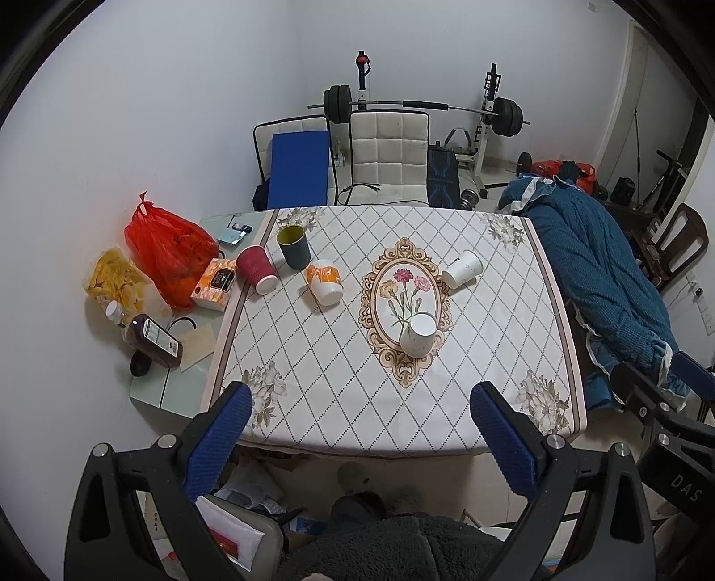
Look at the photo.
Q: What's the camera's distance to the orange-and-white cup located at (325,284)? Round it.
A: about 61 centimeters
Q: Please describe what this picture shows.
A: The picture shows a room in which several cups rest on a table with a patterned cloth, with robotic arms in the foreground and a barbell on a rack in the background.
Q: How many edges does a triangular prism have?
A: A triangular prism has nine edges.
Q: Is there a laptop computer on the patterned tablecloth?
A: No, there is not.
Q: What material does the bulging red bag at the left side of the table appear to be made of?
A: Thin plastic
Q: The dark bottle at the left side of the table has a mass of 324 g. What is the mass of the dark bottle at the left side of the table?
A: The dark bottle has a mass of 324 g.
